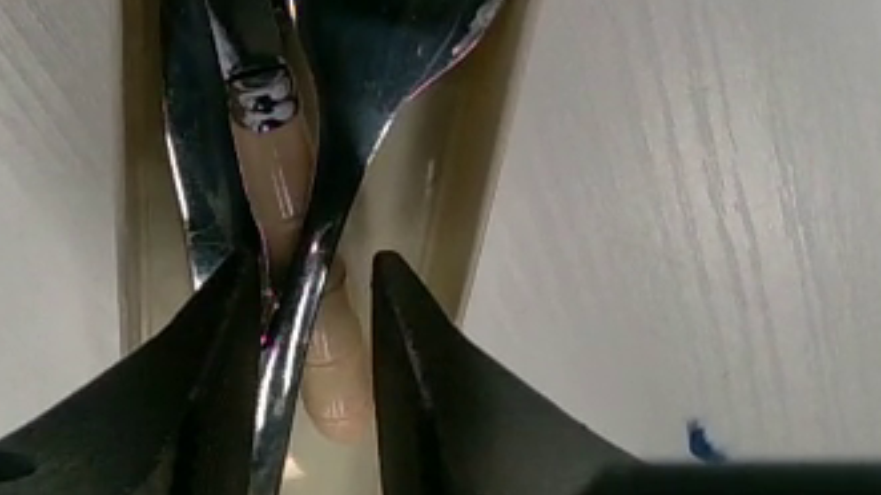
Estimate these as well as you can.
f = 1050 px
fingertips to the silver fork under 0.1 metres?
[A] No
[B] Yes
B
Could you work out how far sideways the hand has to go to line up with the beige holder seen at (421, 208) (m)?
Right: 0.017 metres
Tell me the distance from the viewpoint to the beige holder.
[A] 0.157 metres
[B] 0.094 metres
A
